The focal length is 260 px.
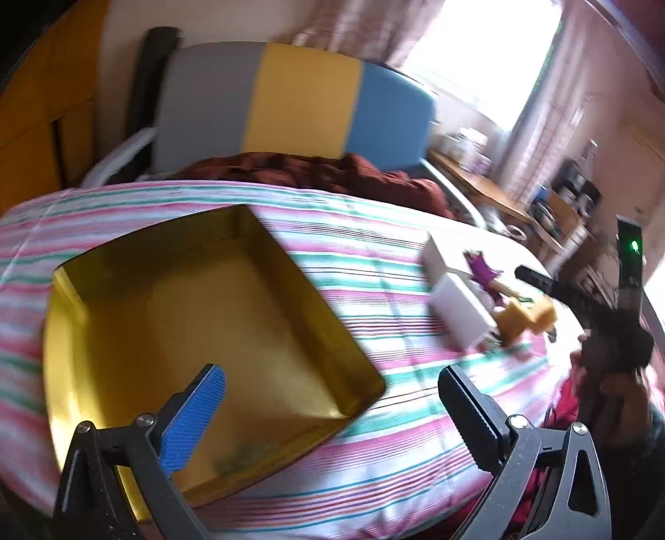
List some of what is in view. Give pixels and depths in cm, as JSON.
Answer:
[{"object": "empty gold tin box", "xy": [137, 274], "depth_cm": 25.2}, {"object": "dark red blanket", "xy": [316, 173], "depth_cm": 78.0}]

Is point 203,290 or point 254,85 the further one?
point 254,85

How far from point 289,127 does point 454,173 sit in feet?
2.58

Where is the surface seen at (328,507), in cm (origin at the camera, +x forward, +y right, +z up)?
(15.6, -0.1, -18.1)

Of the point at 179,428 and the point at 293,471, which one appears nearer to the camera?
the point at 179,428

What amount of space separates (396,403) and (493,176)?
5.847 feet

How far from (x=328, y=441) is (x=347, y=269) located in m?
0.23

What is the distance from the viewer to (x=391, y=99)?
2.627 ft

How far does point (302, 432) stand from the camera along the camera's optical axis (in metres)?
0.20

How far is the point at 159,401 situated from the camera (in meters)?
0.18

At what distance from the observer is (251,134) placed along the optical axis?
78.5 cm

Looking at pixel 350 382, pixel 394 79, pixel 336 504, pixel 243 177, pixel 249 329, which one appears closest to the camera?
pixel 336 504

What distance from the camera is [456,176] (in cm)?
103.2

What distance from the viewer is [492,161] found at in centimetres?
131.3

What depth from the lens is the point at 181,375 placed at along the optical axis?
0.659 feet

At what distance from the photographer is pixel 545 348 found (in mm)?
382

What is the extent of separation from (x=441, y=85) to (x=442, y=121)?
0.768 feet

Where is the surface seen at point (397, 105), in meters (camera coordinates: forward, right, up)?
(0.819, 0.274, 0.758)
